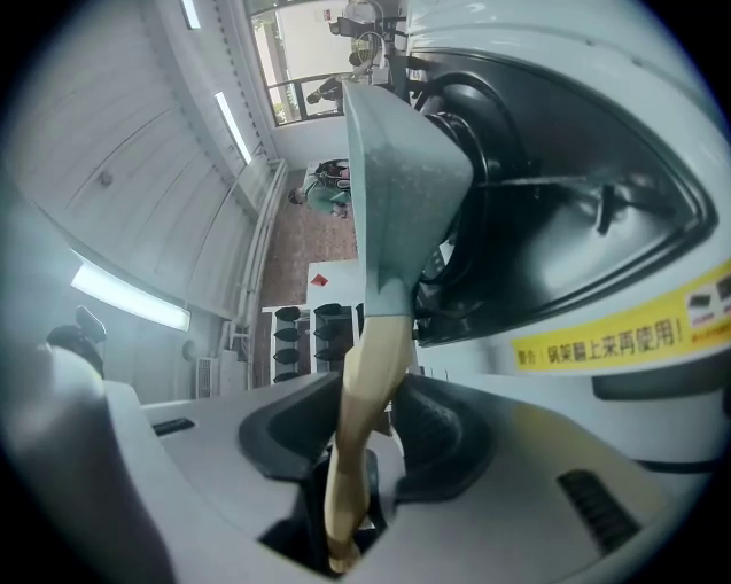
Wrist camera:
Question: Estimate the true distance between the spot at x=230, y=263 and the spot at x=326, y=133. (Unit: feet) A rough figure will do.
Answer: 11 feet

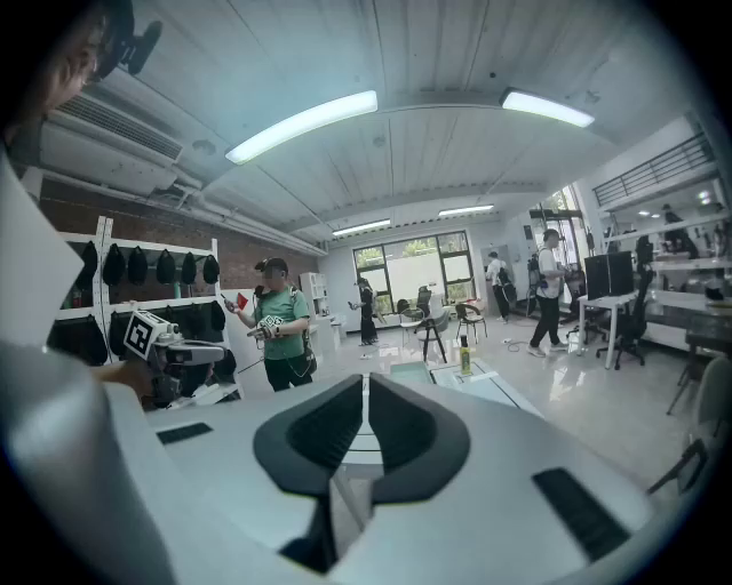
Question: Estimate the true distance between the pan near x=411, y=371 and the spot at x=422, y=194. (Unit: feet) A rough figure will do.
Answer: 10 feet

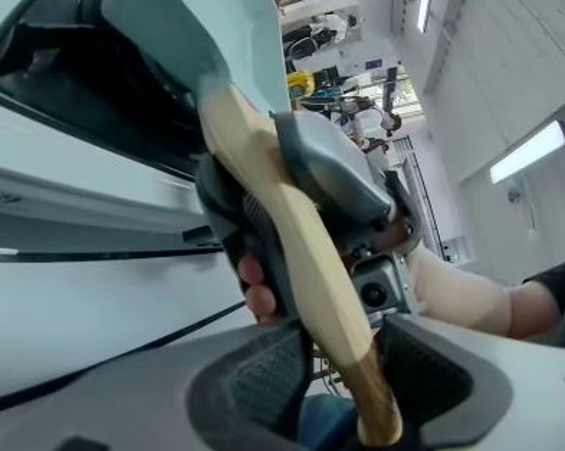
Question: Estimate the true distance between the spot at x=503, y=69 and the spot at x=470, y=55. (Unit: feet) A rough figure will do.
Answer: 2 feet

